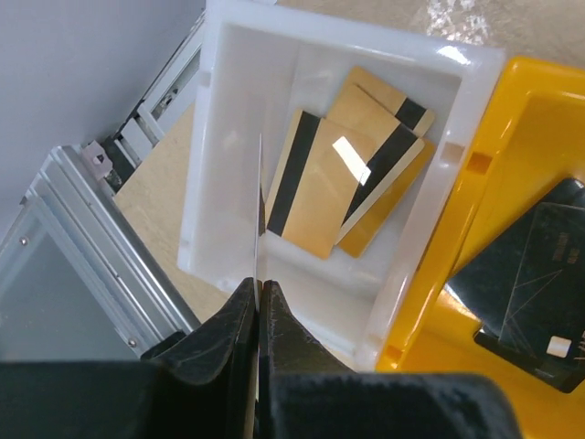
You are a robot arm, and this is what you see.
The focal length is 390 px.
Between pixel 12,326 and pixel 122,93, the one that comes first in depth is pixel 122,93.
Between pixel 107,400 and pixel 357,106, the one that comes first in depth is pixel 107,400.
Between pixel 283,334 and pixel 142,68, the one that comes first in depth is pixel 283,334.
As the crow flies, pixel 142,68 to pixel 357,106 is 18.0 centimetres.
